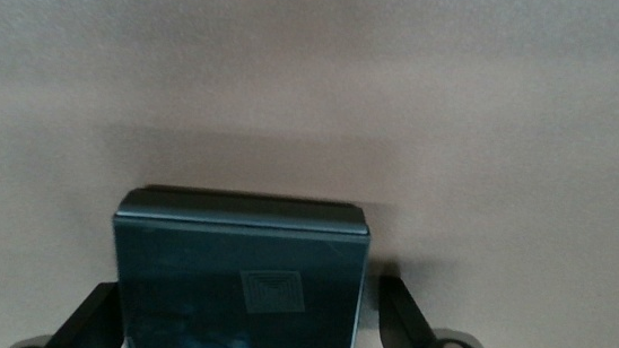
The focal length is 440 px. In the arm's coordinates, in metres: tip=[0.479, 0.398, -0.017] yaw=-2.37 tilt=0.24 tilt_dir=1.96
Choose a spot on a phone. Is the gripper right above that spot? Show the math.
Phone: at (242, 304)
Going straight down, the gripper lands at: (251, 288)
Gap right in the picture ≈ 0.003 m
Gap up in the picture ≈ 0.021 m (measured parallel to the ground, though from here the point appears below the landing spot)
Picture right, in the arm's axes = (cos(yaw), sin(yaw)) = (cos(-2.37), sin(-2.37)) = (-0.717, -0.697)
Picture up, in the arm's axes = (-sin(yaw), cos(yaw)) = (0.697, -0.717)
Move = gap right * picture right + gap up * picture up = 0.003 * (-0.717, -0.697) + 0.021 * (0.697, -0.717) = (0.012, -0.017) m
New position = tip + move = (0.479, 0.398) + (0.012, -0.017) = (0.491, 0.381) m
Distance to move = sqrt(0.012^2 + (-0.017)^2) = 0.021 m
Lined up (within 0.02 m)? 0.021 >= 0.02, so no
